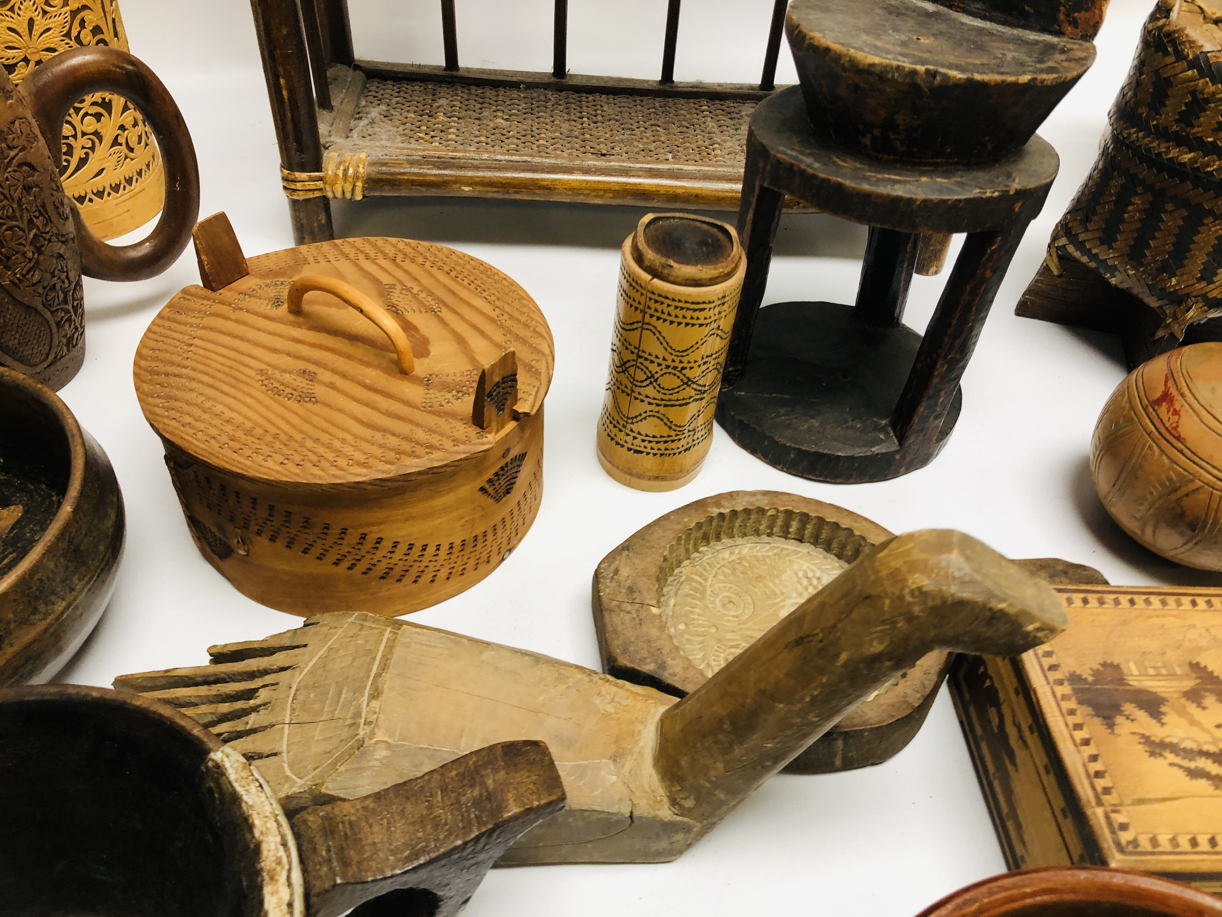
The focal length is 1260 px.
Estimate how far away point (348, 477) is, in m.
0.469
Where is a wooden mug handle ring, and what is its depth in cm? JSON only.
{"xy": [170, 143], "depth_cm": 60.1}
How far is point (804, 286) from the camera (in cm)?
75.3
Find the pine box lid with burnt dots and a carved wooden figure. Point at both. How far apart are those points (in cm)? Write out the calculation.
Pine box lid with burnt dots: pixel (351, 419), depth ~ 49.1 cm
Carved wooden figure: pixel (592, 714), depth ~ 45.5 cm
Gap across the image ~ 14.3 cm
Depth gap = 49.1 - 45.5 = 3.6 cm
Distance = sqrt(gap across the image**2 + depth gap**2) = sqrt(14.3**2 + 3.6**2) = 14.7 cm
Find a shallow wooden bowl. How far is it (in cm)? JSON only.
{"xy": [738, 600], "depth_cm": 53.3}
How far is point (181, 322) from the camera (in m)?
0.529
